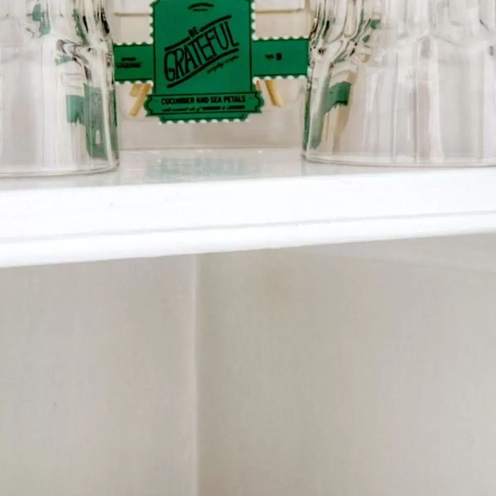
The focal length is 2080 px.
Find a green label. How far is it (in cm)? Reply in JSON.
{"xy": [206, 58], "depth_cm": 71.8}
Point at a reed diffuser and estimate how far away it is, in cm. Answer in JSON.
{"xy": [215, 2], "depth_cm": 71.7}
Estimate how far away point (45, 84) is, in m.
0.602
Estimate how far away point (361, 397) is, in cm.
79.7
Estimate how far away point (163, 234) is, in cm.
56.1
